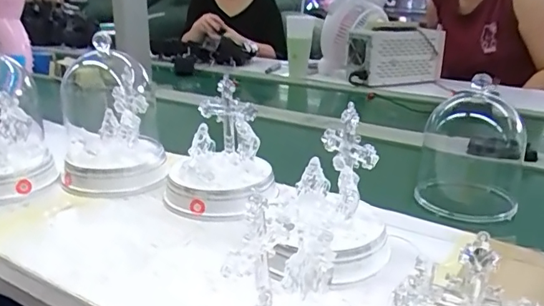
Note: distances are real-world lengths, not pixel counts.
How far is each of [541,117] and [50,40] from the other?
2.238 meters

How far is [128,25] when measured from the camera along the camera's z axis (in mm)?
1388

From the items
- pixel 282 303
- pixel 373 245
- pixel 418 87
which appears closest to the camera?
pixel 282 303

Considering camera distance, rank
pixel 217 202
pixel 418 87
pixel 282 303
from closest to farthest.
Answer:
pixel 282 303
pixel 217 202
pixel 418 87

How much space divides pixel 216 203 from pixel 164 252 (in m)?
0.091

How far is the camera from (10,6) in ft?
3.091

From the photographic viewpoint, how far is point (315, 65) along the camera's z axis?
1.866m

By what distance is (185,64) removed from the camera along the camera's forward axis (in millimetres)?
1702

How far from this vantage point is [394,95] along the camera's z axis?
1.301 m

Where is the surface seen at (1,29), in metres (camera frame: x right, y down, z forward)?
(-0.515, -0.236, 0.953)

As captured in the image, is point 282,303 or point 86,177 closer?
point 282,303

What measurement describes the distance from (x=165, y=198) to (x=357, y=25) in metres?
1.188

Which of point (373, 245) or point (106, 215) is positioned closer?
point (373, 245)

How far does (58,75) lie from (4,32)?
53.7 centimetres

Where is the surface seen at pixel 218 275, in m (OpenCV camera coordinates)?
(-0.054, 0.123, 0.503)

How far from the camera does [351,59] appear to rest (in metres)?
1.665

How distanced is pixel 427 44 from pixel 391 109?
253 millimetres

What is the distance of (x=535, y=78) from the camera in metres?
1.399

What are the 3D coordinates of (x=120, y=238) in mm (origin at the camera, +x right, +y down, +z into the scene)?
(-181, 103, 599)

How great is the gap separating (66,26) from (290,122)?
5.870ft

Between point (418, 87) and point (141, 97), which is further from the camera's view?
point (418, 87)

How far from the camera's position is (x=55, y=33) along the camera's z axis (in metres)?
2.458

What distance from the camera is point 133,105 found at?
0.737 m
